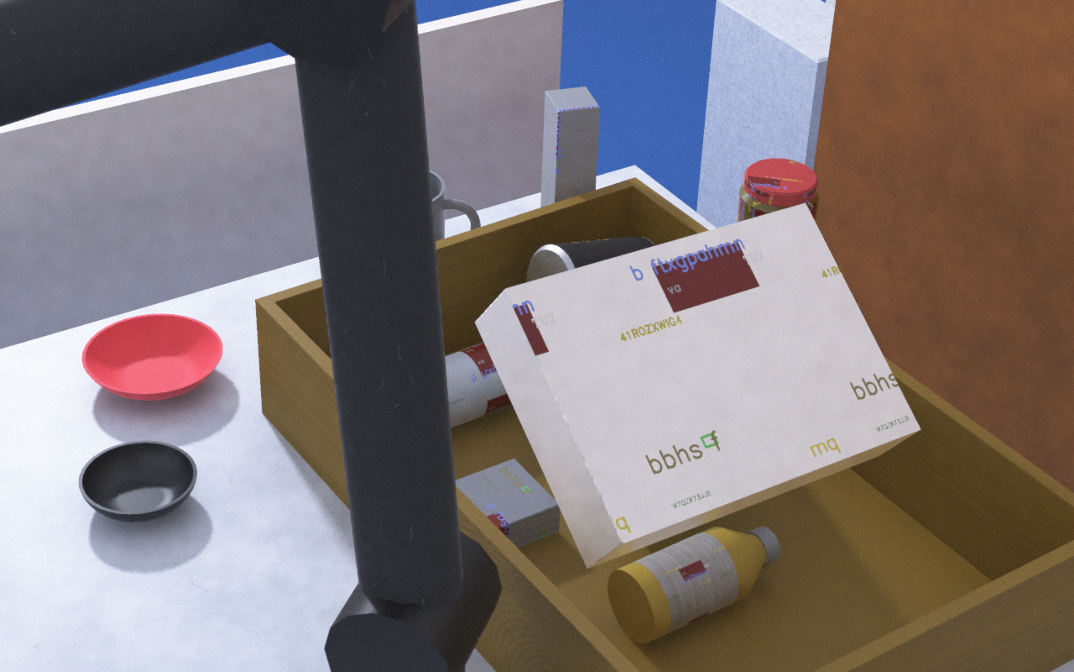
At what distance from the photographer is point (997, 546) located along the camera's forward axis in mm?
1496

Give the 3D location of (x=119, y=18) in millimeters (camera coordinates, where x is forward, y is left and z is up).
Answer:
(1012, 222, 169)

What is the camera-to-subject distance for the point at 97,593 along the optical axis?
147.3 centimetres

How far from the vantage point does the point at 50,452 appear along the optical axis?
1.614m

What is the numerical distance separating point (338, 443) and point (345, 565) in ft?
0.331

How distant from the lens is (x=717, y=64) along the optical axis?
3.260 meters

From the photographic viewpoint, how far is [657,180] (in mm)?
3584

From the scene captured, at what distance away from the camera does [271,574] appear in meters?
1.497

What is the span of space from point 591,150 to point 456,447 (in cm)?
32.4

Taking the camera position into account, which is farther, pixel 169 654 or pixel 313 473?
pixel 313 473

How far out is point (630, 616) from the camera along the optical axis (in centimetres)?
143.7

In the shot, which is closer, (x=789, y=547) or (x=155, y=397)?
(x=789, y=547)

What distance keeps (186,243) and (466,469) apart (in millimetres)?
540

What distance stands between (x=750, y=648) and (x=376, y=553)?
0.385 meters

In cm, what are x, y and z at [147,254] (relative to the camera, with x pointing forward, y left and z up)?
(197.8, 40.6, 8.4)

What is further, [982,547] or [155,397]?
[155,397]

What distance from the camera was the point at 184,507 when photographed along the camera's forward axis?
156.0 cm
